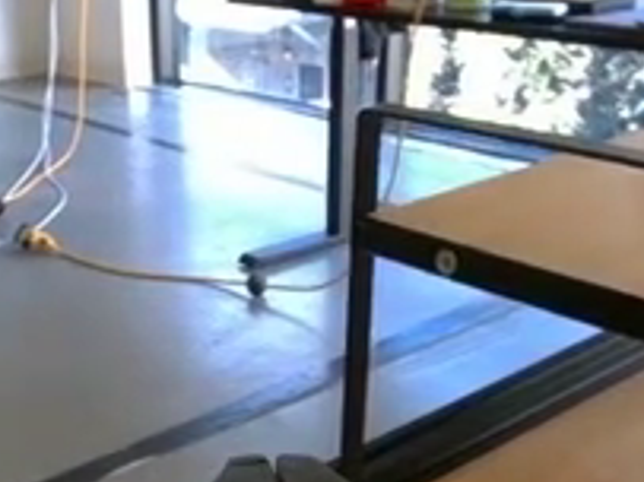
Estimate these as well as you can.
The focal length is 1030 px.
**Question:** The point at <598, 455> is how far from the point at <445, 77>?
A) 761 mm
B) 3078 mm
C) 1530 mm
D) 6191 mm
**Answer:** B

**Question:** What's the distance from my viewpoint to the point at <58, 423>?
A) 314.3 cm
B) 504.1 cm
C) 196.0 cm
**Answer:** C

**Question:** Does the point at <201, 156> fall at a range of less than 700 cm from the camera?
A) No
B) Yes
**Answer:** B

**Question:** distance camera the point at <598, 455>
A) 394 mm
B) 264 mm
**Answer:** A

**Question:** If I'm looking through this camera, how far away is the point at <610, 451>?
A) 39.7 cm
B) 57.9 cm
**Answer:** A

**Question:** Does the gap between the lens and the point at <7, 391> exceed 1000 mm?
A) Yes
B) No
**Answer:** A

